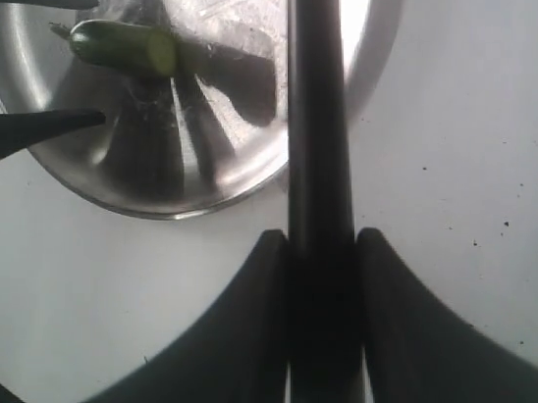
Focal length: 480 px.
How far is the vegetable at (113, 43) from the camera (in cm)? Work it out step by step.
Actual size ≈ 2.6 cm
Opposite edges: (110, 67), (117, 21)
Size in the image = √((117 − 110)² + (67 − 21)²) = 47 px
Distance from the camera = focal length × actual size ÷ size in the image = 480 × 2.6 ÷ 47 = 26.6 cm
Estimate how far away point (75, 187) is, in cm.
31.2
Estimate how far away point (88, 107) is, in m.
0.310
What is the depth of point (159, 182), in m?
0.292
